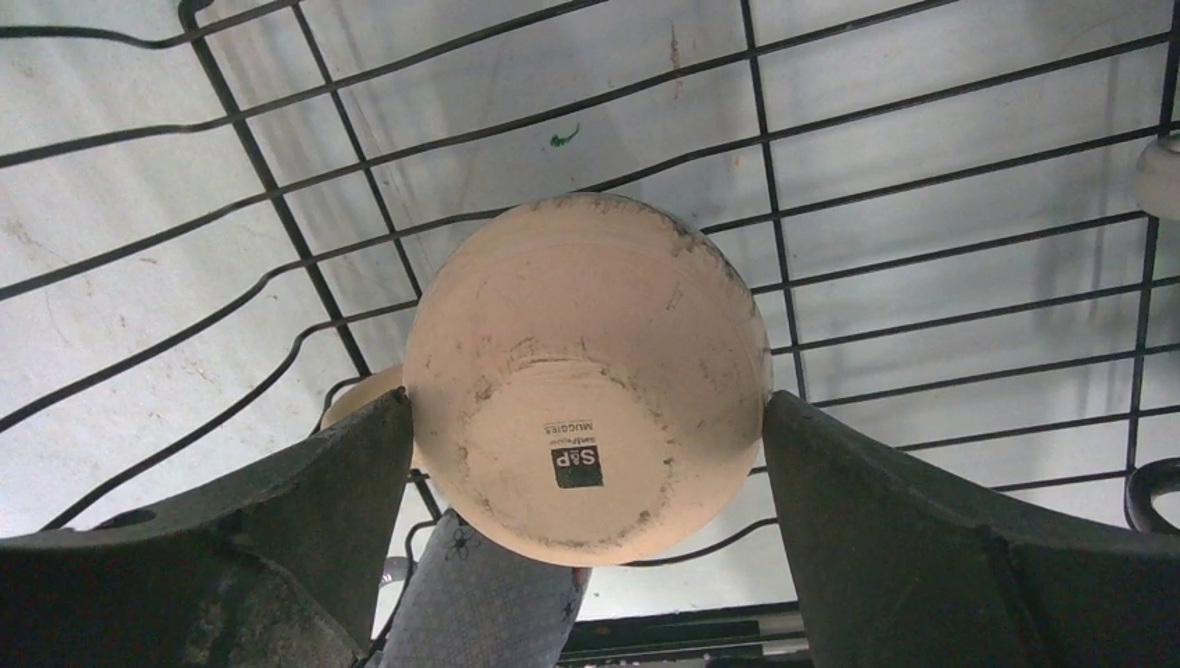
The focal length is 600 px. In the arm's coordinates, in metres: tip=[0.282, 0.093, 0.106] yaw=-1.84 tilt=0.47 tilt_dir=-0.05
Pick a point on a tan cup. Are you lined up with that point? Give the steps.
Tan cup: pixel (587, 351)
Going straight down, the gripper lands at: (588, 402)
Gap right in the picture ~ 0.002 m
Gap up in the picture ~ 0.023 m
Picture right, in the arm's axes = (cos(yaw), sin(yaw)) = (cos(-1.84), sin(-1.84)) = (-0.266, -0.964)
Picture up, in the arm's axes = (-sin(yaw), cos(yaw)) = (0.964, -0.266)
Move = gap right * picture right + gap up * picture up = 0.002 * (-0.266, -0.964) + 0.023 * (0.964, -0.266) = (0.022, -0.008) m
Target = tip + move = (0.282, 0.093) + (0.022, -0.008) = (0.304, 0.085) m
Length of the move = sqrt(0.022**2 + (-0.008)**2) = 0.023 m
Lined up (within 0.02 m)? 0.023 >= 0.02, so no
